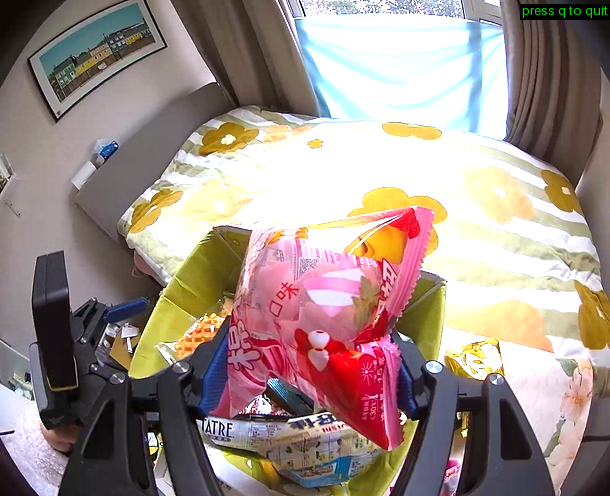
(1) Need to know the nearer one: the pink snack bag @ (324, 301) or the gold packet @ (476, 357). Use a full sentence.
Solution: Of the pink snack bag @ (324, 301) and the gold packet @ (476, 357), the camera is closer to the pink snack bag.
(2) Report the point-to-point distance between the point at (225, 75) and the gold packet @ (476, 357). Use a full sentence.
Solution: Going straight from the point at (225, 75) to the gold packet @ (476, 357) covers 160.3 cm.
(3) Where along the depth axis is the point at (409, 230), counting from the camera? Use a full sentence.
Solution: The point at (409, 230) sits 9.7 cm from the camera.
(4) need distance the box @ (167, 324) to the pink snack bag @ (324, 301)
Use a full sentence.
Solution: A string stretched from the box @ (167, 324) to the pink snack bag @ (324, 301) would measure 27.4 cm.
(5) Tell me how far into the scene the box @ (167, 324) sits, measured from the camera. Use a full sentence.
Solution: The camera is separated from the box @ (167, 324) by 26.8 cm.
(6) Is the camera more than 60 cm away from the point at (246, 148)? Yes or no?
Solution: Yes.
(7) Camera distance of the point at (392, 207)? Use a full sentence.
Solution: From the lens, the point at (392, 207) is about 63.5 cm away.
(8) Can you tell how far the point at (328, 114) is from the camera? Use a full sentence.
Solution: The range from the camera to the point at (328, 114) is 125.4 cm.
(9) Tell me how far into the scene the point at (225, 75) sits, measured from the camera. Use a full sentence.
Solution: The distance between the lens and the point at (225, 75) is 100.1 cm.
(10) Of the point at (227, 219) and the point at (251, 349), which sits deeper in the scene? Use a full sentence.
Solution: Between the point at (227, 219) and the point at (251, 349), the one lying at greater depth is the point at (227, 219).
